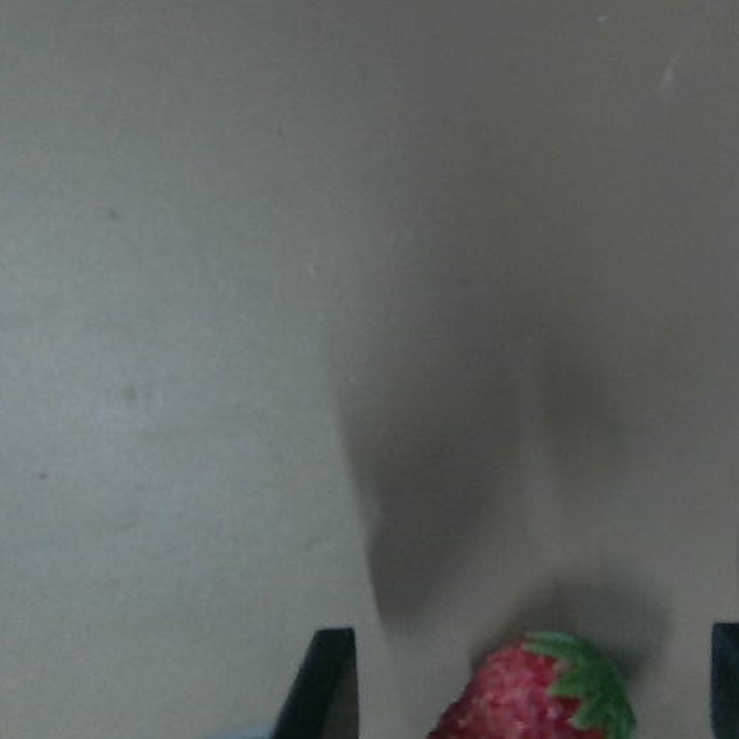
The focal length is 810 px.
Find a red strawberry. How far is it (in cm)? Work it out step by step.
Position in the image: (543, 718)
Edges: (447, 710), (631, 710)
Apparent span = 631 - 447 = 184 px
True span ≈ 3.4 cm
Distance from the camera = focal length · true span / apparent span = 810 · 3.4 / 184 = 15.0 cm
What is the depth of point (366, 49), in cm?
12.8
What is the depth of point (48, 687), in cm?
16.5
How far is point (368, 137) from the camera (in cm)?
13.2
